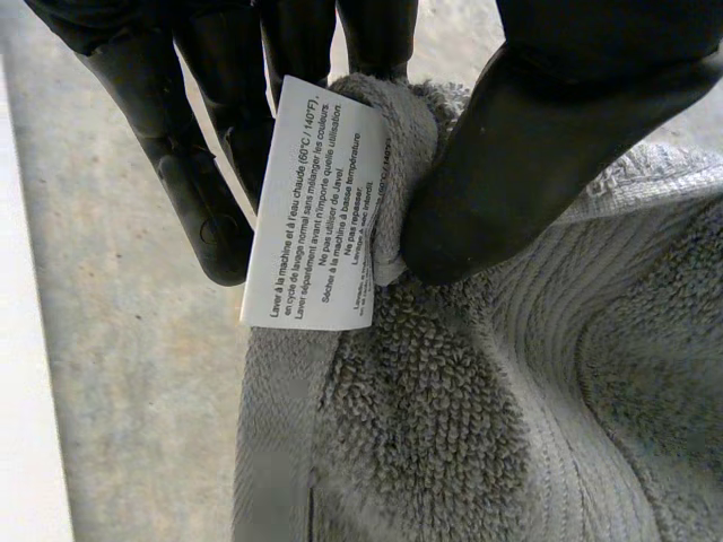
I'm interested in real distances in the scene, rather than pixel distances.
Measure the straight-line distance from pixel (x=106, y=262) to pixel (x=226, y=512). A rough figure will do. 40 cm
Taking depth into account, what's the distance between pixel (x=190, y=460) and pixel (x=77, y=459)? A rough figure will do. 15 cm
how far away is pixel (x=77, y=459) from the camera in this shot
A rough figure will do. 60 cm
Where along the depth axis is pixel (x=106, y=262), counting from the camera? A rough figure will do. 64 cm
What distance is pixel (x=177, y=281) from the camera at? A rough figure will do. 65 cm
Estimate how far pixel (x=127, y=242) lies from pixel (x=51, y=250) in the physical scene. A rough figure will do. 11 cm
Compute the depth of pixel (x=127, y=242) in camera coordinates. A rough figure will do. 65 cm
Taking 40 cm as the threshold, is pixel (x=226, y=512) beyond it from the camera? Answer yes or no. Yes
